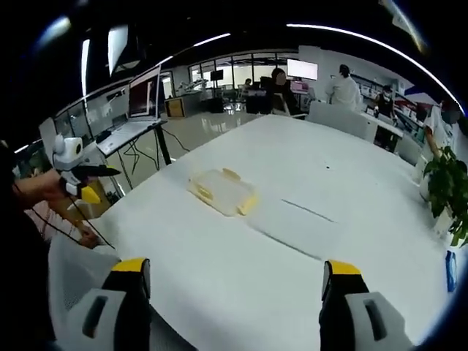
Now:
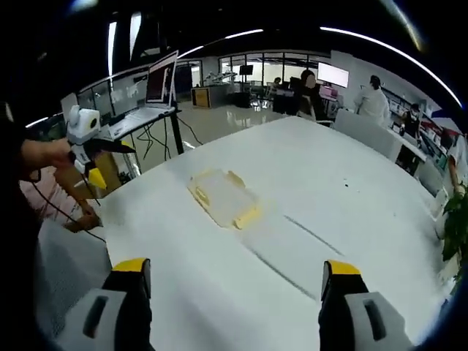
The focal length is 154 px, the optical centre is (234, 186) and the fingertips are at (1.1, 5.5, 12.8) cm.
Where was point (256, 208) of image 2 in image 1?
[254, 196]
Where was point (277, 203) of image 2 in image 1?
[271, 190]
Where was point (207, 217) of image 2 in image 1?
[211, 210]
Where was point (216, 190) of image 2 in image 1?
[215, 186]
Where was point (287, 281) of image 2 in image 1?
[294, 249]
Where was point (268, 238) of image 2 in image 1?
[270, 218]
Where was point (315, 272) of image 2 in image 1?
[316, 239]
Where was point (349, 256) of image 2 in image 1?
[344, 223]
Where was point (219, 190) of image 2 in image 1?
[217, 186]
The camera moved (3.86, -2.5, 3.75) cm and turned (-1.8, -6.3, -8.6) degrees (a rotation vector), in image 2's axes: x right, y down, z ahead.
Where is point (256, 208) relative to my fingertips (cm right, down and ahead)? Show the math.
Same point in image 1: (254, 196)
Lens distortion: small
Without the rotation = (254, 196) rotated by (1.8, 6.3, 8.6) degrees = (270, 196)
Shift in x = 270 - 256 = 14 px
Pixels from centre = 270 - 234 = 36 px
Depth = (focal length × move right - pixels from centre × move ahead) / shift = (154 × 3.86 - 36 × 3.75) / 14 = (594.44 - 135) / 14 = 459.44 / 14 = 32.8 cm
Right of the camera = (x - centre x) × depth / focal length = (256 - 234) × 32.8 / 154 = 4.7 cm
Down from the camera = (y - centre y) × depth / focal length = (208 - 186) × 32.8 / 154 = 4.7 cm
Offset = (right, down, depth) - fingertips = (4.7, 4.7, 32.8) - (1.1, 5.5, 12.8) = (3.6, -0.8, 20.0) cm
Between the fingers? no
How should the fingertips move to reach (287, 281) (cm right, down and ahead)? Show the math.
Same point in image 1: (294, 249)
Lens distortion: too large to triangulate
Depth ≈ 20.6 cm
Right of the camera ≈ 8.6 cm
Down from the camera ≈ 15.6 cm
Offset = (right, down, depth) - fingertips = (8.6, 15.6, 20.6) - (1.1, 5.5, 12.8) = (7.5, 10.1, 7.8) cm
Between the fingers? no
